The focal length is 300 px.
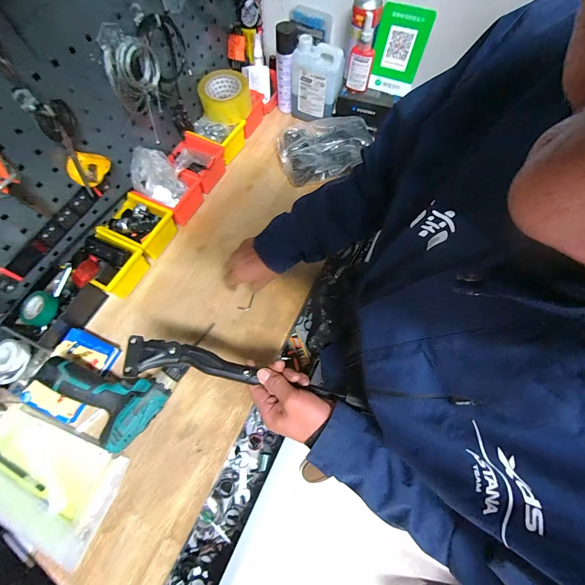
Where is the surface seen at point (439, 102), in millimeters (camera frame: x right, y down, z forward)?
(142, -184, 286)

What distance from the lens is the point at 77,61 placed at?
1.604 feet

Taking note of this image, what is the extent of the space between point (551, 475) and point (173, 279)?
63.8 cm

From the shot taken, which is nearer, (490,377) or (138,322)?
(490,377)

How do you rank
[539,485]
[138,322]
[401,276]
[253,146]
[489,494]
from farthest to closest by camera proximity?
[253,146] → [138,322] → [401,276] → [489,494] → [539,485]

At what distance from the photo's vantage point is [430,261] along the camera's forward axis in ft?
0.857

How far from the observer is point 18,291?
0.539 metres

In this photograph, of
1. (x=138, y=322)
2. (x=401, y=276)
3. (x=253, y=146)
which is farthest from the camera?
(x=253, y=146)

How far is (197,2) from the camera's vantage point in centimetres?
64.4

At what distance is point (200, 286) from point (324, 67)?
589mm

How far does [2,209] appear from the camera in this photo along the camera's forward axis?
46.7 centimetres

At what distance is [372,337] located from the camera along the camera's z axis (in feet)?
1.056

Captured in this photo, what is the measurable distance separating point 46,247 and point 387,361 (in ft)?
2.072

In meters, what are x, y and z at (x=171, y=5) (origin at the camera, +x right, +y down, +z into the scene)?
(-0.237, -0.562, 0.578)

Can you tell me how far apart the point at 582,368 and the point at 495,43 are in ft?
0.808

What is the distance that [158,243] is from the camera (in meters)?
0.676

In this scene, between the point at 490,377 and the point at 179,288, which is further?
the point at 179,288

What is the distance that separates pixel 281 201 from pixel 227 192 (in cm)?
13.5

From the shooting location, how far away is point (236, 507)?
0.606m

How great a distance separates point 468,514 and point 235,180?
752 mm

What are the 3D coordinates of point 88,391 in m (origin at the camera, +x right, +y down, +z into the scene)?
(-0.336, 0.162, 0.486)

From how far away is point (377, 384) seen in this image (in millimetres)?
304

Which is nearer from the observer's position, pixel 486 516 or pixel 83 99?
pixel 486 516
